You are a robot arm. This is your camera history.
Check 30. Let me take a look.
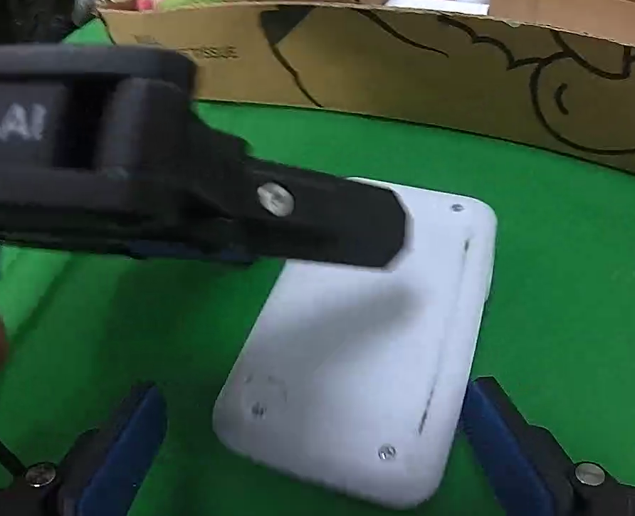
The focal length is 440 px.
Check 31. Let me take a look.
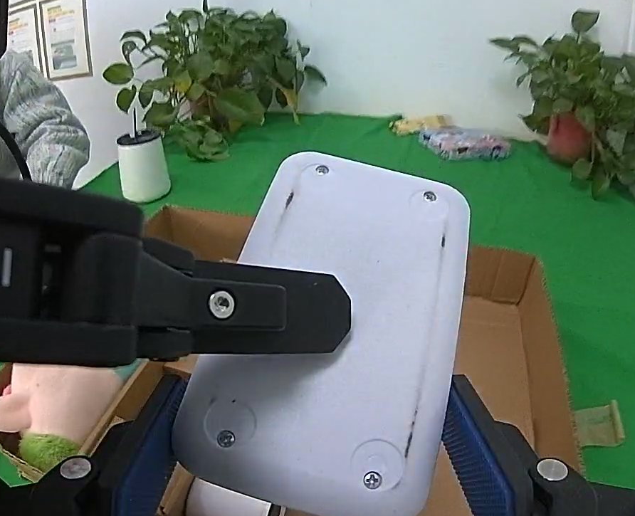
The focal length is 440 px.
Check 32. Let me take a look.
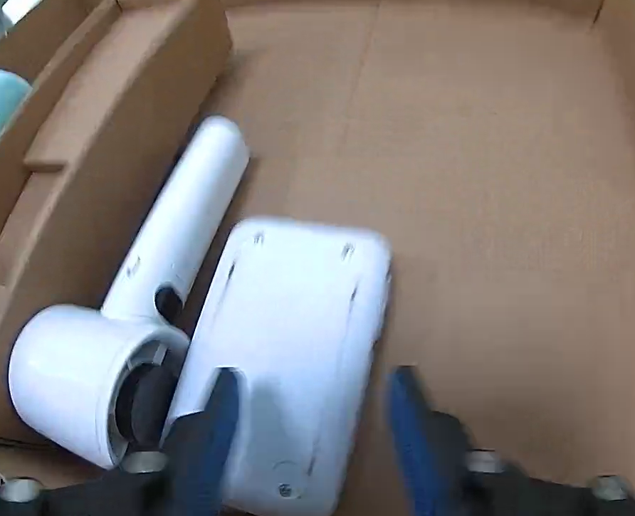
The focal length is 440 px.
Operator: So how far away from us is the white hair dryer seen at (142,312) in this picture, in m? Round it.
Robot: 0.15
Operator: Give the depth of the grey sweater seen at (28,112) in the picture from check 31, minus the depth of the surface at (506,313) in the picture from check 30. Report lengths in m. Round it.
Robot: 0.64
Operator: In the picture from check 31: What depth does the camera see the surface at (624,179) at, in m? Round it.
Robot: 0.81
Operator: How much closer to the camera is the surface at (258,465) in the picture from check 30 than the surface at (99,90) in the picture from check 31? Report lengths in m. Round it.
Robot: 1.21
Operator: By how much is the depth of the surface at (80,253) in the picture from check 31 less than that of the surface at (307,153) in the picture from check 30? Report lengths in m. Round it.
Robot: 0.17
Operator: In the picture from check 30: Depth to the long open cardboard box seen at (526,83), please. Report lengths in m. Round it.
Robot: 0.18
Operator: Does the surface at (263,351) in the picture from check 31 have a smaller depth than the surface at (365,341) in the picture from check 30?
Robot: Yes.
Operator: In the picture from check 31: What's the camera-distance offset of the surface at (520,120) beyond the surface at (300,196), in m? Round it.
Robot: 0.97
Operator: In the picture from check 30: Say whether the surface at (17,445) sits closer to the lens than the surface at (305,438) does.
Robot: No.
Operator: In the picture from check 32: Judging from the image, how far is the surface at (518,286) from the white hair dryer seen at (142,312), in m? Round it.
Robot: 0.15
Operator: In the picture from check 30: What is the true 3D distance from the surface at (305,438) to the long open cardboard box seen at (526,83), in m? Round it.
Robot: 0.18
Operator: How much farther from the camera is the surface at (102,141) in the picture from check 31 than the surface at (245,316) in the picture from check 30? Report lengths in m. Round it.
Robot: 1.29
